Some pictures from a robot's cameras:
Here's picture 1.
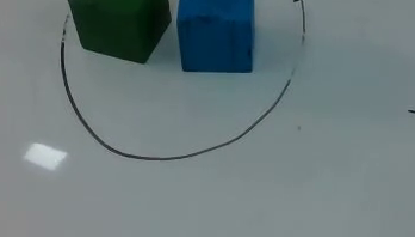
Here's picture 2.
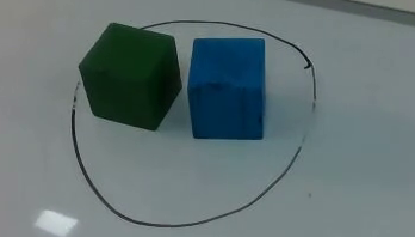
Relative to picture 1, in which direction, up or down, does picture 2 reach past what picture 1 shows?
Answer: up
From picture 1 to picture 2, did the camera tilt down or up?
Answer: up
